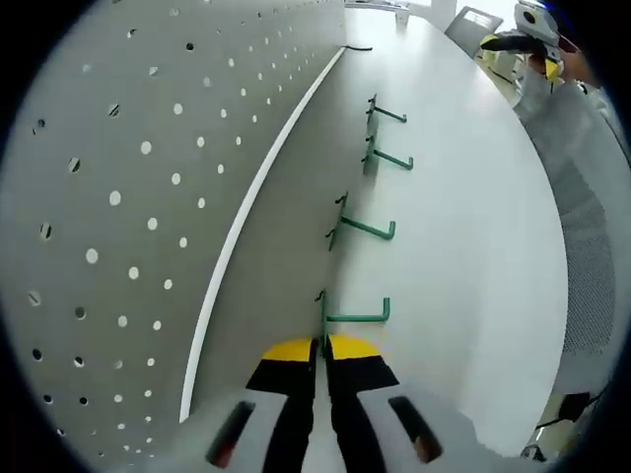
The distance between the lens and the spot at 449,212 is 14.2 cm.
The distance from the camera to the spot at 447,329 comes out to 11.3 cm.
The depth of the spot at 384,97 is 20.5 cm.
Of the spot at 269,337 and the spot at 156,325, the camera is farther from the spot at 269,337.
The spot at 199,360 is at a depth of 12.2 cm.
The z-distance from the camera to the spot at 169,134 is 7.1 cm.
Straight-line distance, the spot at 449,212 to the spot at 169,134: 19.2 cm.
